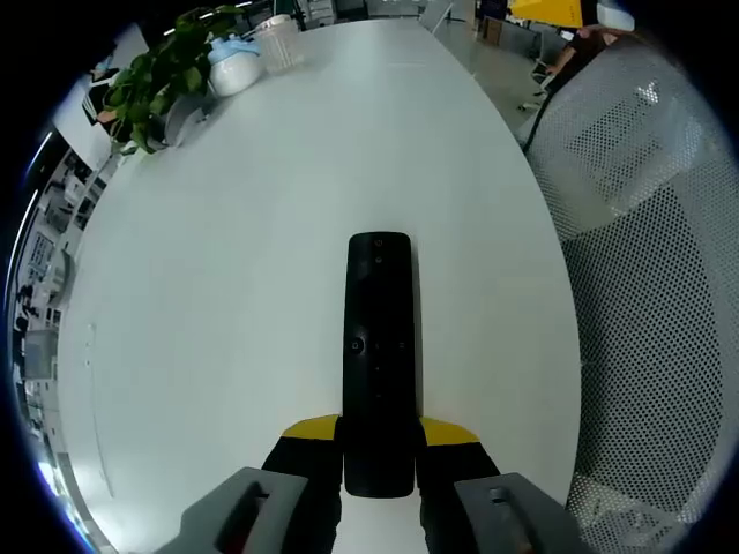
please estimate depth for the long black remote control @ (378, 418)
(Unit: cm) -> 10.7
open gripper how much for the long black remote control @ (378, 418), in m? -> 0.035
